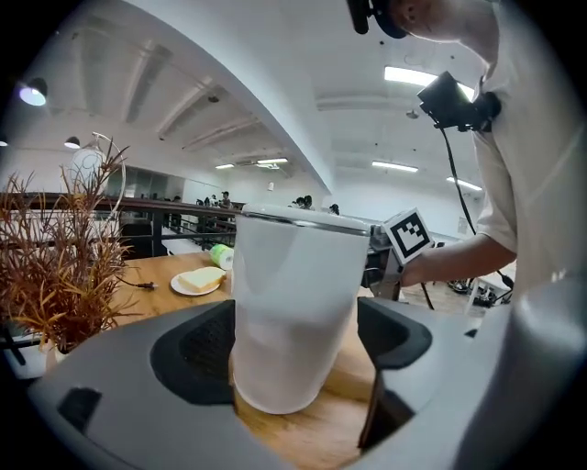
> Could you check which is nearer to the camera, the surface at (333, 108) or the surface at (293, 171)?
surface at (333, 108)
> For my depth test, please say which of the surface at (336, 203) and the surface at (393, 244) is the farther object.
surface at (336, 203)
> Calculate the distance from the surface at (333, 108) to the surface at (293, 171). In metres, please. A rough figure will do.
3.2
